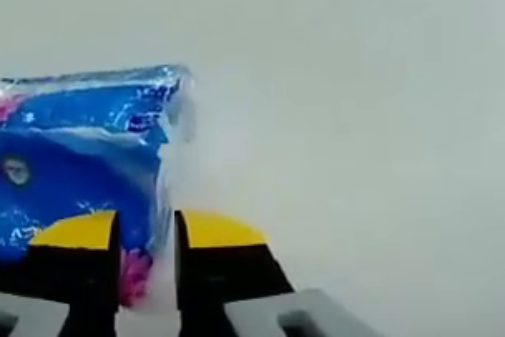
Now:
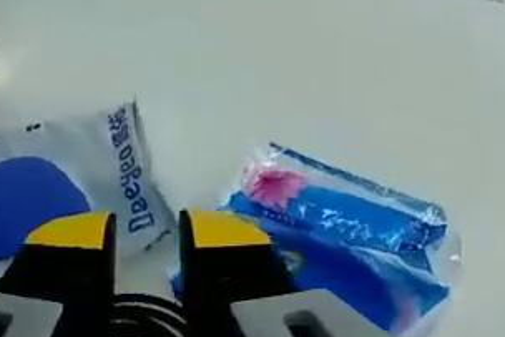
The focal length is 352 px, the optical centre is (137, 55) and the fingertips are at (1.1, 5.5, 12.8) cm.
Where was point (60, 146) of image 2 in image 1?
out of view
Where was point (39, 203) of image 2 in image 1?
out of view
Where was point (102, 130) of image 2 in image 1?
out of view
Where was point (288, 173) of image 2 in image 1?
[15, 96]
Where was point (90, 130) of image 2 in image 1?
out of view
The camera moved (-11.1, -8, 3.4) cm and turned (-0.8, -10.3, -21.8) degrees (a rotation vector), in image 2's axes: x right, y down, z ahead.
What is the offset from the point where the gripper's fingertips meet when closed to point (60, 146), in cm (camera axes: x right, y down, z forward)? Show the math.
Same point in image 1: out of view, so can't triangulate
Estimated depth ≈ 23.5 cm
Right of the camera ≈ -5.4 cm
Down from the camera ≈ 6.4 cm
Offset = (right, down, depth) - fingertips = (-5.4, 6.4, 23.5) - (1.1, 5.5, 12.8) = (-6.5, 0.9, 10.7) cm
Between the fingers? no
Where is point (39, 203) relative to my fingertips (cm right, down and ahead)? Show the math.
Same point in image 1: out of view, so can't triangulate
Estimated depth ≈ 20.8 cm
Right of the camera ≈ -6.4 cm
Down from the camera ≈ 9.7 cm
Offset = (right, down, depth) - fingertips = (-6.4, 9.7, 20.8) - (1.1, 5.5, 12.8) = (-7.5, 4.2, 8.0) cm
Between the fingers? no
